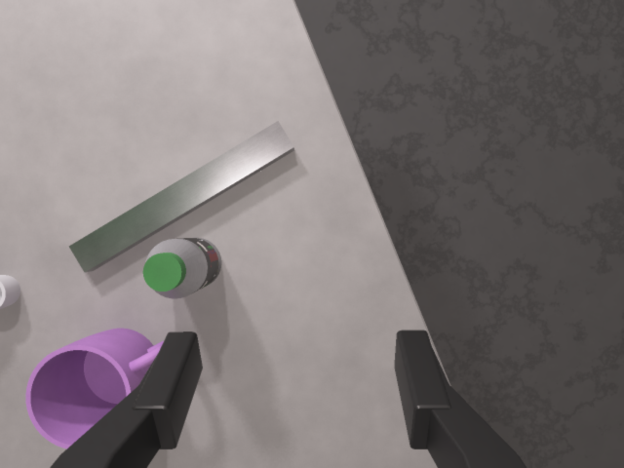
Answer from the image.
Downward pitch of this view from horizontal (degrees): 90
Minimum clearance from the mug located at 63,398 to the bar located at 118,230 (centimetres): 5.9
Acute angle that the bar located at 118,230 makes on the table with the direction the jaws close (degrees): 30
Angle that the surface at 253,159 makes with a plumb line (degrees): 90
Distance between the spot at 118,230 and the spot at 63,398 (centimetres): 16.1
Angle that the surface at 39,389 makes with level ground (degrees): 90
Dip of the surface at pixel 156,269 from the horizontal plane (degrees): 0
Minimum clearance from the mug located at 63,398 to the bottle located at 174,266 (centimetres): 4.3
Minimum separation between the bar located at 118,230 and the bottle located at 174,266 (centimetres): 2.1
